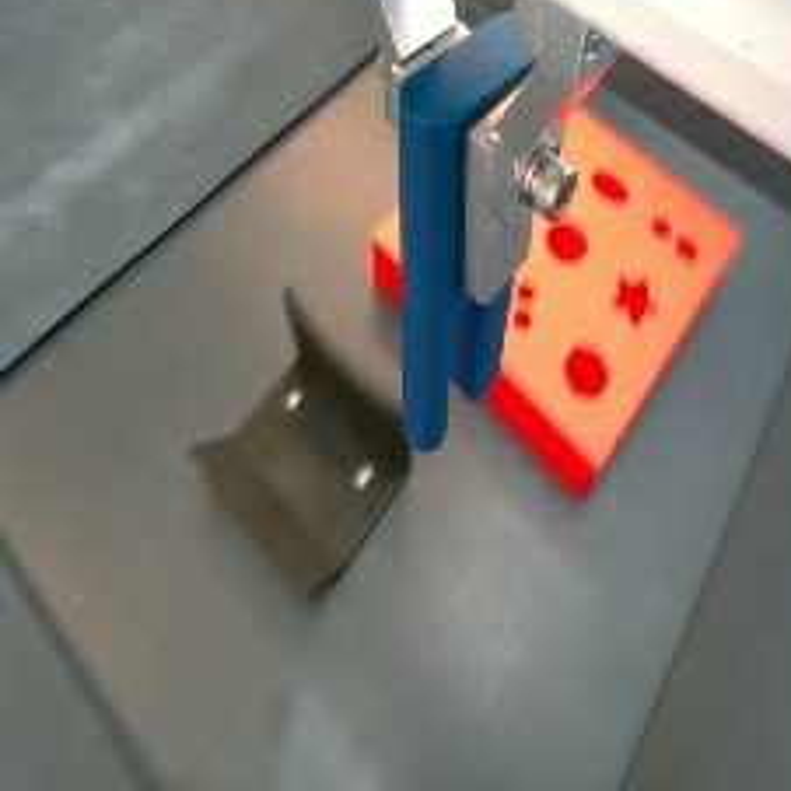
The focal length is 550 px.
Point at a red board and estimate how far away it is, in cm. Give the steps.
Pixel: (603, 299)
Edge pixels: (509, 420), (664, 170)
Span in pixels = sqrt((664 - 509)**2 + (420 - 170)**2) = 294 px
Real span ~ 23.6 cm
Depth = focal length * real span / span in pixels = 550 * 23.6 / 294 = 44.1 cm
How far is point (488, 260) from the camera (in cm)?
13.4
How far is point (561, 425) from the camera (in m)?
0.391
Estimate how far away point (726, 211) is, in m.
0.556
